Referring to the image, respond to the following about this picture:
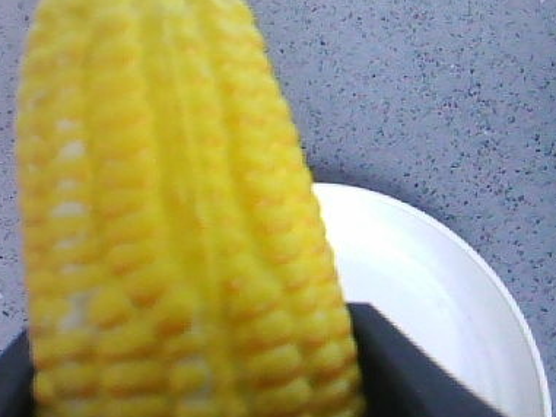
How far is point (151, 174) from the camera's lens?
3.46 inches

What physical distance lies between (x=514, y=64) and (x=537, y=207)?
0.260ft

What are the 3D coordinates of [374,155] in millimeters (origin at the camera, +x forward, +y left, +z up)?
(383, -50, 28)

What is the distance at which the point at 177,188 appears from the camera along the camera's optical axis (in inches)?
3.47

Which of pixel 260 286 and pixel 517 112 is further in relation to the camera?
pixel 517 112

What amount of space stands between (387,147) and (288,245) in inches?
11.75

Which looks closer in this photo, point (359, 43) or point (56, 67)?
point (56, 67)

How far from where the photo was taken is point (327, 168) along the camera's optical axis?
1.243 ft

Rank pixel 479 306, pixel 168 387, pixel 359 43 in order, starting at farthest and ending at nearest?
pixel 359 43 → pixel 479 306 → pixel 168 387

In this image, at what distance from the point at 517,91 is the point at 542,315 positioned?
0.388 ft

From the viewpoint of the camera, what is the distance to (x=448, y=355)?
0.357m

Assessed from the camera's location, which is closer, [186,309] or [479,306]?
[186,309]

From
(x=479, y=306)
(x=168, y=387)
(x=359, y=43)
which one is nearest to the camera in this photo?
(x=168, y=387)

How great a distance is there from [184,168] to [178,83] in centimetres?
1.1

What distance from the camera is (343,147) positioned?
0.382 meters

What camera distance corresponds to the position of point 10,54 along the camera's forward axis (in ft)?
1.227

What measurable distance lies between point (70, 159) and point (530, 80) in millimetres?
359

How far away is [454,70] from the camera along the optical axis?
0.400 m

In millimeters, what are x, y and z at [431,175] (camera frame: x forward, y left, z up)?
(384, -78, 17)

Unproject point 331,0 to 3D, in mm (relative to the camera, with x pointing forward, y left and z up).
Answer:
(402, -30, 116)

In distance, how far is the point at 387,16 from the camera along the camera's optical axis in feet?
1.322

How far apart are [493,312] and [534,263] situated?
40 mm

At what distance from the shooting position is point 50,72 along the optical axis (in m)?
0.091
